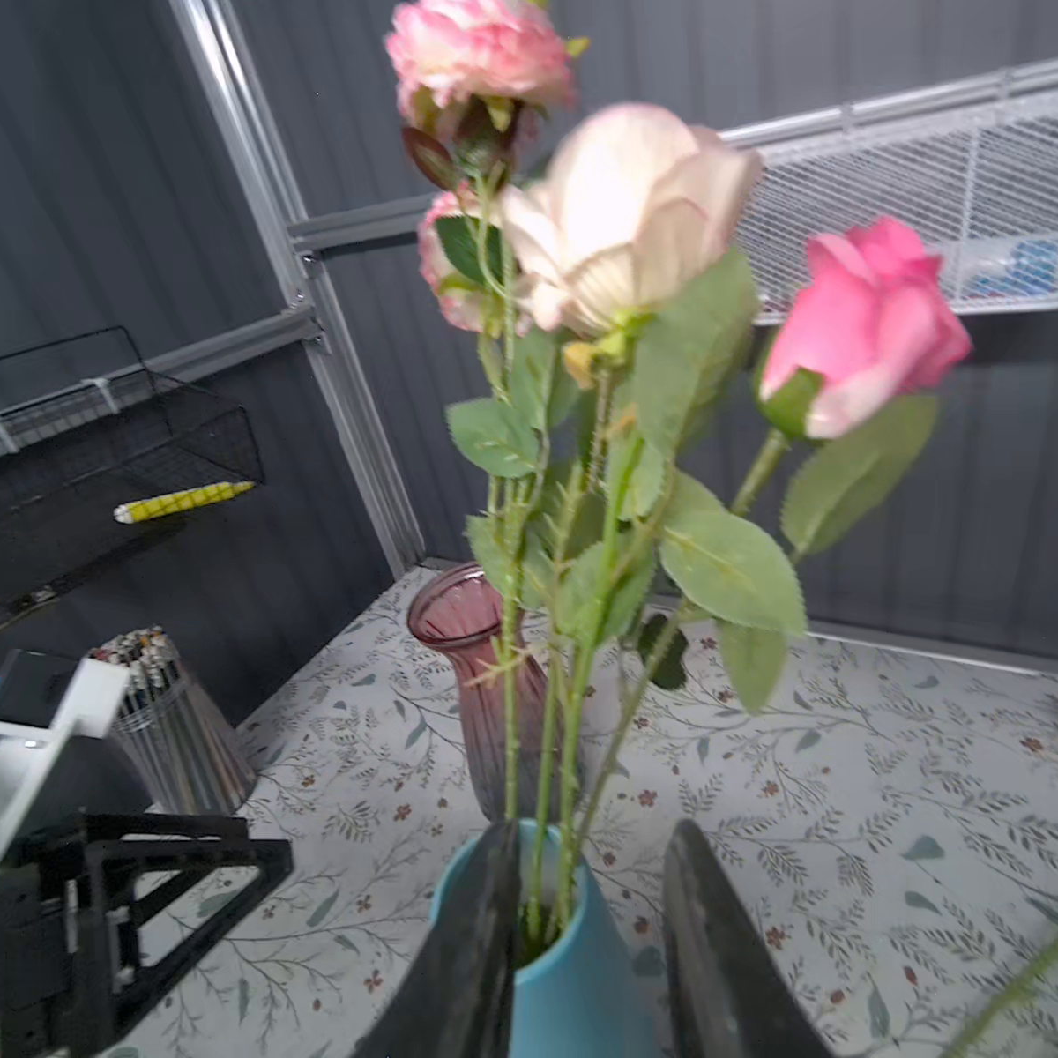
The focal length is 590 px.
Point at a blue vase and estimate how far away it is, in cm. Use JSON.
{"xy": [580, 1011], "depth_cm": 24.9}
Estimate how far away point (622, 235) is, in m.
0.167
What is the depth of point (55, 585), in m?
0.484
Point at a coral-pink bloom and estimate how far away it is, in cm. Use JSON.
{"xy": [874, 332], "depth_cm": 16.1}
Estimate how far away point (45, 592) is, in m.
0.478
